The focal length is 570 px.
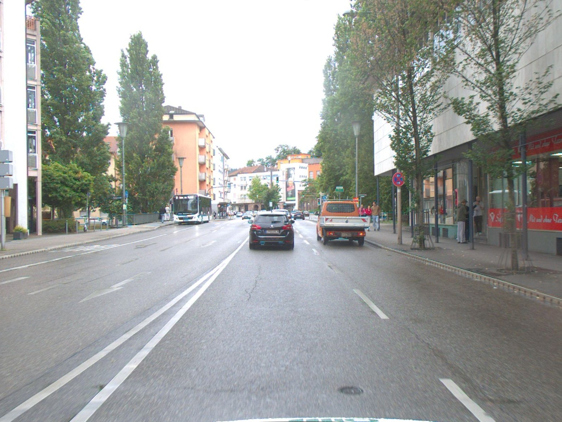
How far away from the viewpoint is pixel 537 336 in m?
7.06

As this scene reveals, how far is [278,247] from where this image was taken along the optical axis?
946 inches

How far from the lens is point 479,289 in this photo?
37.2 ft

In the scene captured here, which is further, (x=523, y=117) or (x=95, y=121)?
(x=95, y=121)

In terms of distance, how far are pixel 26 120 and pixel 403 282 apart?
3089 centimetres

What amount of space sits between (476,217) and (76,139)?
143 ft

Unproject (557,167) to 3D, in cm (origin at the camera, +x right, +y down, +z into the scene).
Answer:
(1105, -167, 2220)

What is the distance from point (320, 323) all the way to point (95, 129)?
174ft

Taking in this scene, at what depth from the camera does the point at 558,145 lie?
17.0 meters

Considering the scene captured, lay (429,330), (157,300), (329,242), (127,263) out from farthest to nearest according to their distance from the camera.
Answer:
(329,242), (127,263), (157,300), (429,330)

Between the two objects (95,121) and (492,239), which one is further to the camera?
(95,121)

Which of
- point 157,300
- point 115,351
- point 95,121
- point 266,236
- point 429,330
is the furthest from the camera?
point 95,121

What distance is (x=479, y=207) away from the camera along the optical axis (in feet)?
80.4

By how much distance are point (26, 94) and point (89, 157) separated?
1892cm

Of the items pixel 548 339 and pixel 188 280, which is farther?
pixel 188 280

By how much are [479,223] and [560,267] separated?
36.3 feet

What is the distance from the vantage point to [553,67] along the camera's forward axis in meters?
13.1

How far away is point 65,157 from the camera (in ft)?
175

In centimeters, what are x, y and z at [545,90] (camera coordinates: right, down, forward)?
(675, -291, 1419)

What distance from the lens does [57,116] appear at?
5521 centimetres

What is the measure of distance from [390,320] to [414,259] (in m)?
10.8

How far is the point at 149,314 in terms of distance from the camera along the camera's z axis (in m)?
8.74

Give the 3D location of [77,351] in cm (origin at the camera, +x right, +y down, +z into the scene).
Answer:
(-233, 153, 661)
